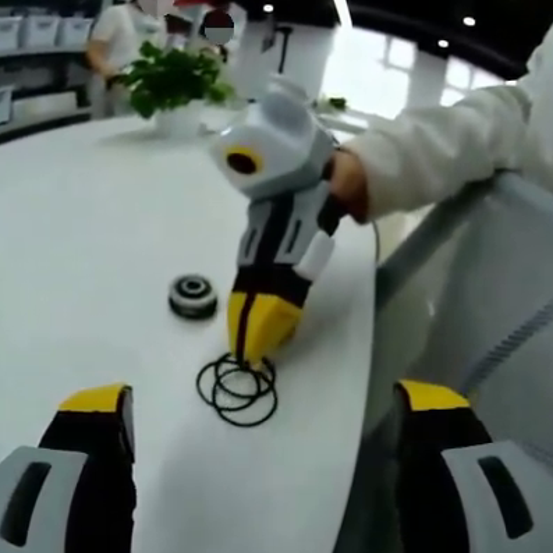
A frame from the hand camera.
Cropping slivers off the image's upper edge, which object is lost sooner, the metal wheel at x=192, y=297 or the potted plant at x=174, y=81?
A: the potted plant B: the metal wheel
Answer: A
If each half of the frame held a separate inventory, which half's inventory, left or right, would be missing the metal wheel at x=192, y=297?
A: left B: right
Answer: B
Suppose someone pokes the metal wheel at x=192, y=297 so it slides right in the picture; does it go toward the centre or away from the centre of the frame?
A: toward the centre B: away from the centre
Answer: A
